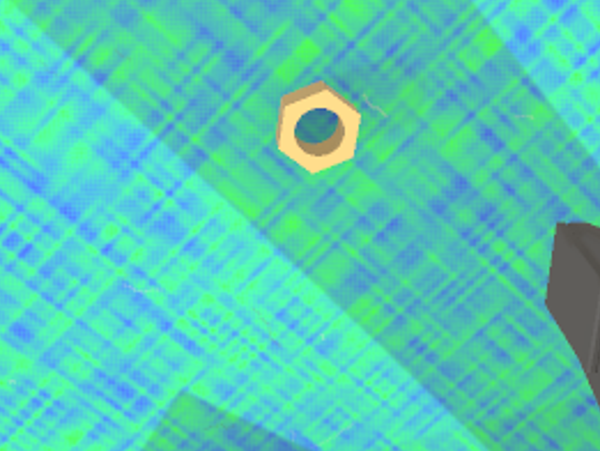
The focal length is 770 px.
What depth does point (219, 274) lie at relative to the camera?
0.217 metres

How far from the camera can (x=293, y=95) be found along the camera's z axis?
194mm

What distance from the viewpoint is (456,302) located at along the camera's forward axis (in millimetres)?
228

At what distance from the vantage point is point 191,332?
223 millimetres

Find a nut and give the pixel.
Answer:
[327,148]

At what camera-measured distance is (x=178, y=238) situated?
0.211 metres

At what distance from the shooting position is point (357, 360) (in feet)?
0.763

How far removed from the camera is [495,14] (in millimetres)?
194

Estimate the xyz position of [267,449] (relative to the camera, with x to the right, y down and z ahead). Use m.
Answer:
(-0.010, 0.066, 0.242)

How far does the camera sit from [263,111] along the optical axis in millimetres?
198
